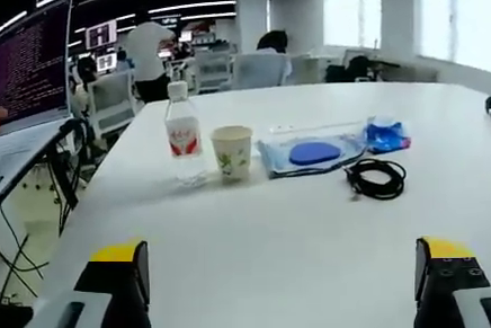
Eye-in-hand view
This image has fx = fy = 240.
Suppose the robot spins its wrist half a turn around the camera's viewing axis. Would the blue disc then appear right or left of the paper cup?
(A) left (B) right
(A)
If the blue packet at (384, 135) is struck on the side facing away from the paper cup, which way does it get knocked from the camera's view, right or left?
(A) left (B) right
(A)
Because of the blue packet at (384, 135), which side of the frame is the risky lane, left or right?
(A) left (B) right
(B)
